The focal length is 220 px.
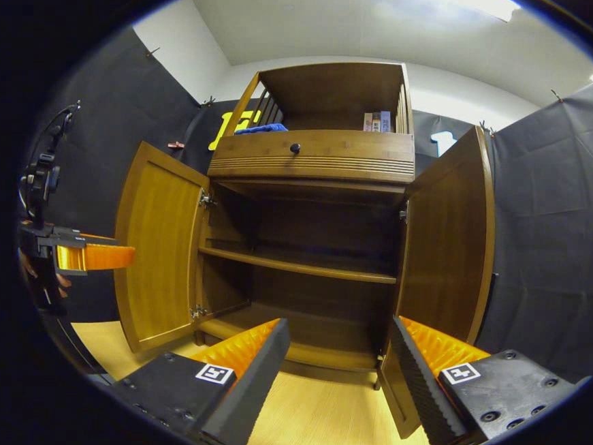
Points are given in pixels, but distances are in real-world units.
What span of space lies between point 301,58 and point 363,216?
2.058 meters

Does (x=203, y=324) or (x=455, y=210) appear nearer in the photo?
(x=455, y=210)

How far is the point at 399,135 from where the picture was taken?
0.458 metres

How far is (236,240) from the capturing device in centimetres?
79.5

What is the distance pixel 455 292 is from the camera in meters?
0.190

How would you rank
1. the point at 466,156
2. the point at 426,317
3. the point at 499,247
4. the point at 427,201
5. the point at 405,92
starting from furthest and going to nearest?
the point at 499,247
the point at 405,92
the point at 427,201
the point at 426,317
the point at 466,156

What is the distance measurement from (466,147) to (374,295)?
76.9 cm

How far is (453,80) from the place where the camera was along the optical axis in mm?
1250

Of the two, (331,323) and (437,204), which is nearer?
(437,204)

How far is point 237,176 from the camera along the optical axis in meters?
0.583

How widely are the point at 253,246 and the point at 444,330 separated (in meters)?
0.815

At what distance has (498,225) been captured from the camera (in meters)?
0.755

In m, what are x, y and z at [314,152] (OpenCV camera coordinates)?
(0.041, -0.198, 0.522)

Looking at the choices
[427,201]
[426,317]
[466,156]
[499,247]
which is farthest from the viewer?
[499,247]

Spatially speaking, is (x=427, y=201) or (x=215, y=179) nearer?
(x=427, y=201)

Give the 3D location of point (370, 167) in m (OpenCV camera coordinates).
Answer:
(0.165, -0.144, 0.465)

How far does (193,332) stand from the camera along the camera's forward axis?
57.8cm

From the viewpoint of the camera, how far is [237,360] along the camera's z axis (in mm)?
91

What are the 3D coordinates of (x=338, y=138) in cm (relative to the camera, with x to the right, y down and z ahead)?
(9.8, -24.4, 51.2)

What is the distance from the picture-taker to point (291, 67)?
690 millimetres

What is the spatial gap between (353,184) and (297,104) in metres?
0.740

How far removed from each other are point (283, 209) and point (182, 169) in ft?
1.653

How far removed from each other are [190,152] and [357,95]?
101.7 centimetres
